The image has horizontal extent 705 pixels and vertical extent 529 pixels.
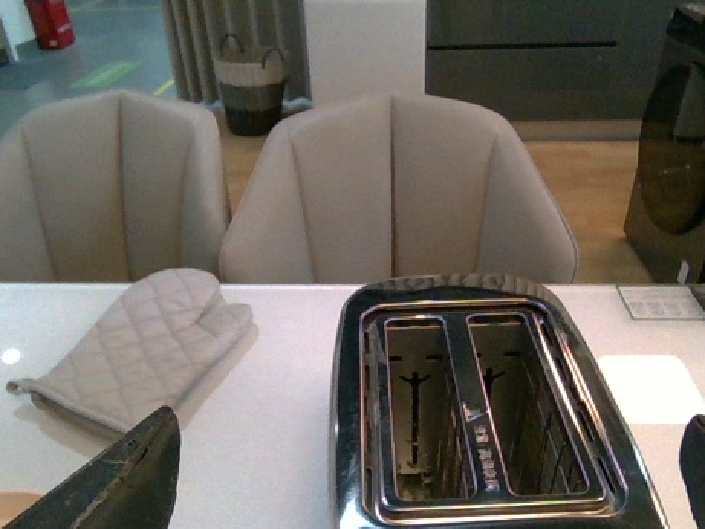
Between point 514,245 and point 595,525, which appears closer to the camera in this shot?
point 595,525

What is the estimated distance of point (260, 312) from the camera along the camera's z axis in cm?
74.4

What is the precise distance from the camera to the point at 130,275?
1043 mm

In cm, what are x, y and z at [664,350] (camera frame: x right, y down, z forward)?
(34.2, 9.5, 64.6)

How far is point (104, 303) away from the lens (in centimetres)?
77.1

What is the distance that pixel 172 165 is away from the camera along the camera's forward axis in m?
0.945

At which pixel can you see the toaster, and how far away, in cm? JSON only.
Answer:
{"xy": [494, 444], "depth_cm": 30.0}

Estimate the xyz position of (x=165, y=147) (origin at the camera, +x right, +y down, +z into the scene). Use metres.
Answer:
(-0.284, -0.178, 0.950)

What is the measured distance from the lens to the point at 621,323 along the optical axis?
69.2 centimetres

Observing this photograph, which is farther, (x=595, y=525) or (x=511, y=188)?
(x=511, y=188)

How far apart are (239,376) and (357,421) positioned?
1.139 ft

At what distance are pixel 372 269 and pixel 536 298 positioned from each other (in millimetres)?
538

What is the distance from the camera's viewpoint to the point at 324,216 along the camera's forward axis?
90.8cm

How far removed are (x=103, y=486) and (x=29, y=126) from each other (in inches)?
41.24

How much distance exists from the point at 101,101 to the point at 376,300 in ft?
2.509

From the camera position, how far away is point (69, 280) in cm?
103.8

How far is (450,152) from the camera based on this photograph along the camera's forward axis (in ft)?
2.922
